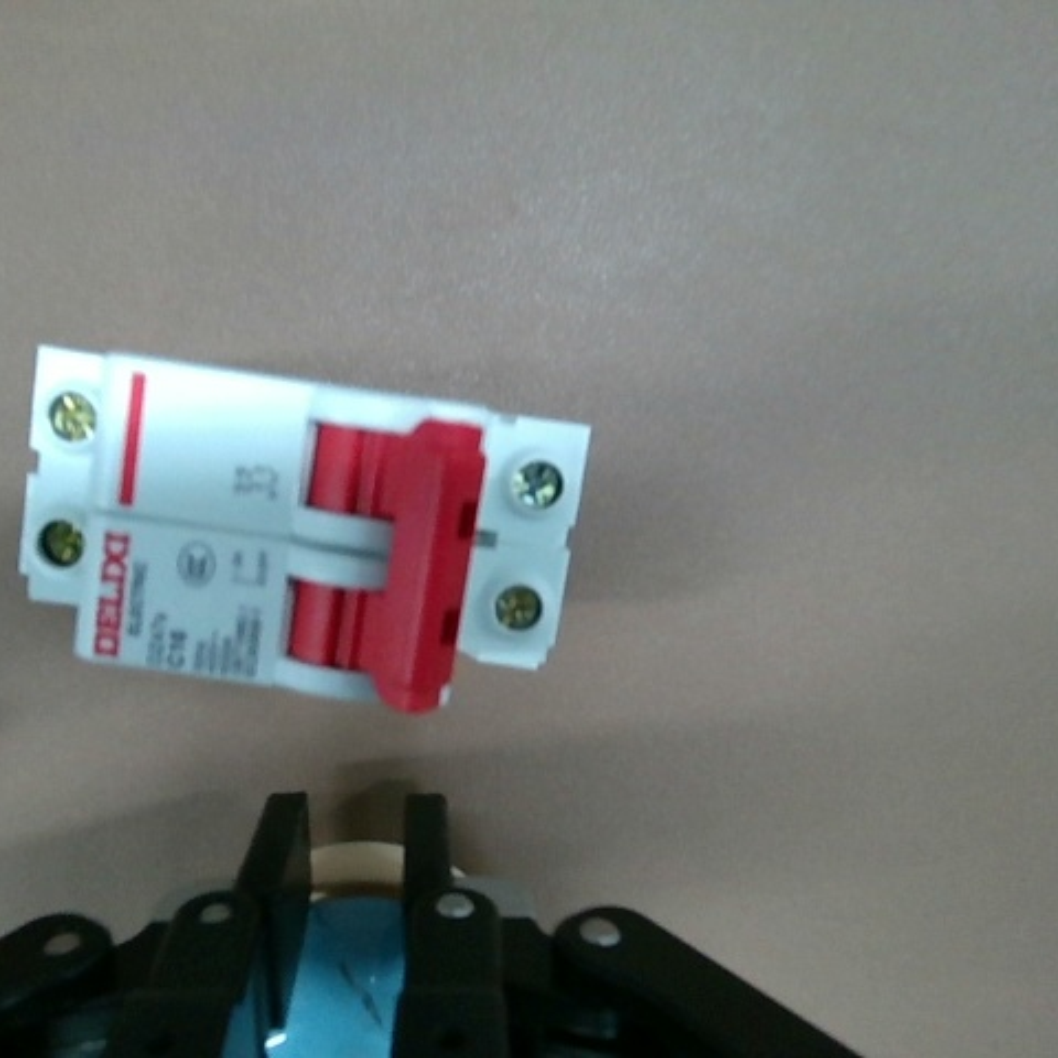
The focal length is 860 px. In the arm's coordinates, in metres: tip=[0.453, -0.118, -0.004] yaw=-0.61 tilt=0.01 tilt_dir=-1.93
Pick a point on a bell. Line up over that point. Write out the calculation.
Bell: at (351, 979)
Where the gripper would land: (354, 843)
Error right in the image ≈ 0.000 m
Error up in the image ≈ -0.010 m
Image right, in the arm's axes = (cos(yaw), sin(yaw)) = (cos(-0.61), sin(-0.61)) = (0.820, -0.573)
Image up, in the arm's axes = (-sin(yaw), cos(yaw)) = (0.573, 0.820)
Move = error right · image right + error up · image up = 0.000 · (0.820, -0.573) + (-0.010) · (0.573, 0.820) = (-0.006, -0.008) m
Goal = tip + move = (0.453, -0.118) + (-0.006, -0.008) = (0.447, -0.126) m
Length of the move = √((-0.006)² + (-0.008)²) = 0.010 m
Already lined up (within 0.02 m)? 0.010 < 0.02, so yes
